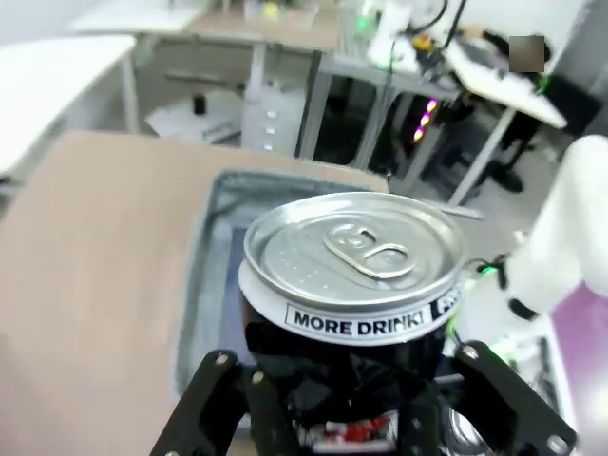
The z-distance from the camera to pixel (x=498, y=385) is 8.4 cm.
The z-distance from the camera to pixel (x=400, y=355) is 8.3 cm.
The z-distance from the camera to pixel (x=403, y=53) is 124.1 cm.
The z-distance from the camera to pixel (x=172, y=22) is 108.4 cm.
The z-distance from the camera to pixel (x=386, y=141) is 174.2 cm.
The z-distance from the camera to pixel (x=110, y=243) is 40.2 cm.
